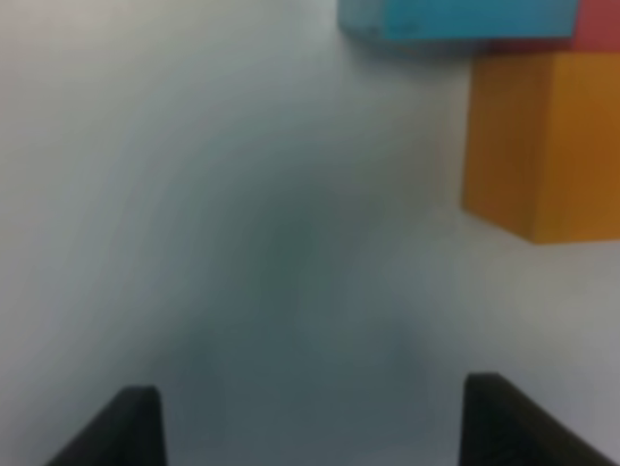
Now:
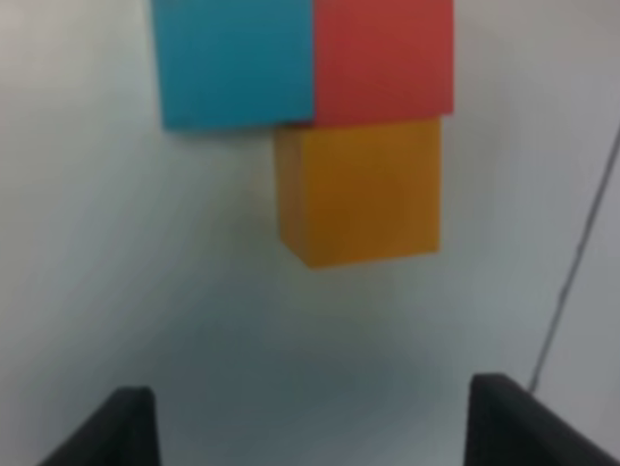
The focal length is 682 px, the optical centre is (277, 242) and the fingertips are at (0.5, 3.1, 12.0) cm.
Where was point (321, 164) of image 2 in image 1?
[573, 96]
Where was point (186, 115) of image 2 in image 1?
[412, 17]
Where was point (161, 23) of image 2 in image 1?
out of view
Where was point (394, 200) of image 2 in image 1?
out of view
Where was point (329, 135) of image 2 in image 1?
[589, 60]
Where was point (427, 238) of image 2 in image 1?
out of view
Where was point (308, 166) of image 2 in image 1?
[556, 97]
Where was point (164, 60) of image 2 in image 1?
out of view
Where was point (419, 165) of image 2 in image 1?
out of view
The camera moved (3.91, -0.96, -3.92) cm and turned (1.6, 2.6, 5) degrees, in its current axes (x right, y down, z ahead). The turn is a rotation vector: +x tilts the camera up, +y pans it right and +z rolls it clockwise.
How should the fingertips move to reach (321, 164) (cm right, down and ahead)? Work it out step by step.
Same point in image 1: (573, 96)
Lens distortion: small
Corrected for the turn = (573, 96) rotated by (-1.6, -2.6, -5) degrees = (523, 95)
Shift in x = 523 − 321 = 202 px
Pixels from centre = 523 − 277 = 246 px
Depth = (focal length × move right − pixels from centre × move ahead) / shift = (682 × 3.91 − 246 × (-3.92)) / 202 = (2666.62 − (-964.32)) / 202 = 3630.94 / 202 = 18.0 cm
Right of the camera = (x − centre x) × depth / focal length = (321 − 277) × 18.0 / 682 = 1.2 cm
Down from the camera = (y − centre y) × depth / focal length = (164 − 242) × 18.0 / 682 = -2.1 cm
From the fingertips = (right, down, depth) − fingertips = (1.2, -2.1, 18.0) − (0.5, 3.1, 12.0) = (0.7, -5.2, 6.0) cm
Would the fingertips close on that exact spot? no
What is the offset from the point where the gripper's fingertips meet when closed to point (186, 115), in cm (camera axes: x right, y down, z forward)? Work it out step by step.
Same point in image 1: (412, 17)
Lens distortion: small
Corrected for the turn = (412, 17) rotated by (-1.6, -2.6, -5) degrees = (360, 30)
Shift in x = 360 − 186 = 174 px
Pixels from centre = 360 − 277 = 83 px
Depth = (focal length × move right − pixels from centre × move ahead) / shift = (682 × 3.91 − 83 × (-3.92)) / 174 = (2666.62 − (-325.36)) / 174 = 2991.98 / 174 = 17.2 cm
Right of the camera = (x − centre x) × depth / focal length = (186 − 277) × 17.2 / 682 = -2.3 cm
Down from the camera = (y − centre y) × depth / focal length = (115 − 242) × 17.2 / 682 = -3.2 cm
From the fingertips = (right, down, depth) − fingertips = (-2.3, -3.2, 17.2) − (0.5, 3.1, 12.0) = (-2.8, -6.3, 5.2) cm
Would the fingertips close on that exact spot? no
